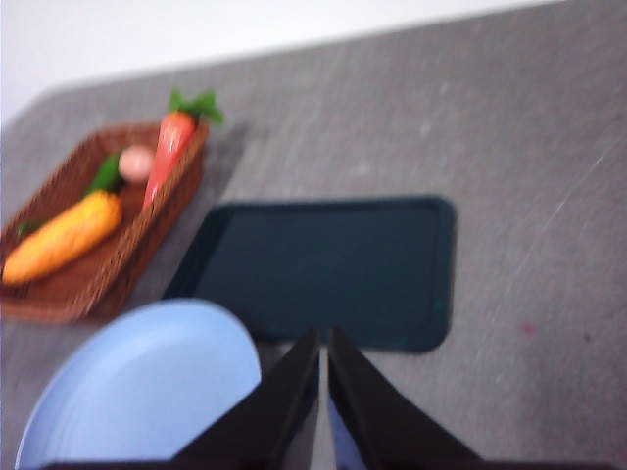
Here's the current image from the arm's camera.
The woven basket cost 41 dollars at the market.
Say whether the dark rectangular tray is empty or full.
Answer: The dark tray is empty.
Describe the move, relative to the hand, that would put the fingertips at the blue plate at (136, 383). Report lengths in centimetres. No need to be exact.
Answer: left by 16 centimeters, then down by 19 centimeters, then forward by 20 centimeters
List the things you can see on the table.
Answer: There is a brown basket of toy-like vegetables, a dark rectangular tray and a light-blue plate.
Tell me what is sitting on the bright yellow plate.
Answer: The plate is light blue rather than yellow, and nothing can be seen on it.
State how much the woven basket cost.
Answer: 41 dollars
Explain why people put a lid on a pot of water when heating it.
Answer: A lid traps heat and steam, so the water boils faster.
